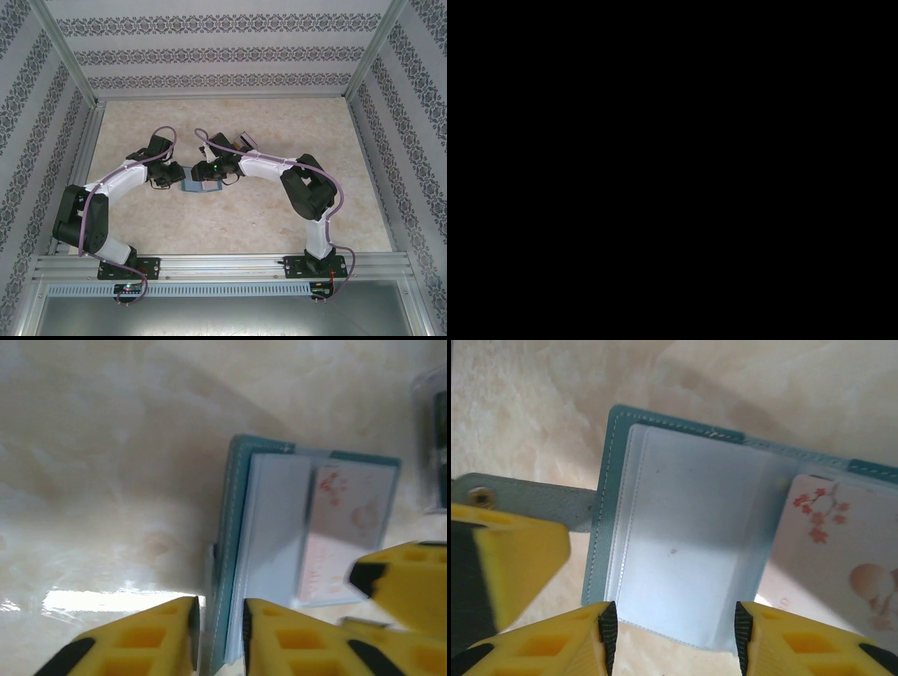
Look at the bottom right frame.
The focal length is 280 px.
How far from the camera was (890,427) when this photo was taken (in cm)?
9.7

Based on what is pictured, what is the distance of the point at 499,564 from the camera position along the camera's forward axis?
0.274 ft

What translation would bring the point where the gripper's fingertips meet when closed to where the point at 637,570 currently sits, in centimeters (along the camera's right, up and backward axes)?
(-1.8, 0.8, -3.4)

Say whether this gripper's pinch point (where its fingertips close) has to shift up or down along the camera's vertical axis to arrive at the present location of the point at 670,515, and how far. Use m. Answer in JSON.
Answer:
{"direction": "up", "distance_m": 0.033}

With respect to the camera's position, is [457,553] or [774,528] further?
[774,528]

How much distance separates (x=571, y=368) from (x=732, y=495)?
0.554 ft

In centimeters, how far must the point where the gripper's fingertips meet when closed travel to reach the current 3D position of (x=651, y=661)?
10.3

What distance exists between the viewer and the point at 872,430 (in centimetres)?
10.0

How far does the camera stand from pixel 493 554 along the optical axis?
0.267ft

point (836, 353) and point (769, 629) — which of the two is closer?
point (769, 629)

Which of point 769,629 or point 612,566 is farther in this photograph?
point 612,566

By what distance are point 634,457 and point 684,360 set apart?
2.70 inches

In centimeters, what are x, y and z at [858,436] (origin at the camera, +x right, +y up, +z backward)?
(7.0, 2.8, -10.3)

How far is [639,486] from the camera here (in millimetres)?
118

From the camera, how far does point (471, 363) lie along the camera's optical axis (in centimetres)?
31.1

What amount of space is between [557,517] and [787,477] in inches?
3.83

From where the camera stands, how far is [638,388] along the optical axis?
16.6cm

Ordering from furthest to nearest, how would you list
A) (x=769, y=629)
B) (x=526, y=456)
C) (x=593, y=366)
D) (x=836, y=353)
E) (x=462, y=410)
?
1. (x=462, y=410)
2. (x=526, y=456)
3. (x=593, y=366)
4. (x=836, y=353)
5. (x=769, y=629)

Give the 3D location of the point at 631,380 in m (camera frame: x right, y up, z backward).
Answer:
(-0.027, 0.080, -0.169)

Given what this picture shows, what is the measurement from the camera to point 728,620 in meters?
0.124

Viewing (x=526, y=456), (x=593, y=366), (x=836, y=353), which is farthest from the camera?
(x=526, y=456)

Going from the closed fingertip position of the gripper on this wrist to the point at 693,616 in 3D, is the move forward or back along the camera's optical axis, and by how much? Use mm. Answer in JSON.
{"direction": "forward", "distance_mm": 33}

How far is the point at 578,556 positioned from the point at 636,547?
0.106m

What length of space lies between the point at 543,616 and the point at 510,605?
19.2 centimetres

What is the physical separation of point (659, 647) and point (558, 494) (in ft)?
0.368

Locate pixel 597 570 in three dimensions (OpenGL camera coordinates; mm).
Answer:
(-37, -28, -130)

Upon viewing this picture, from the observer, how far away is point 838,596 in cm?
9.9
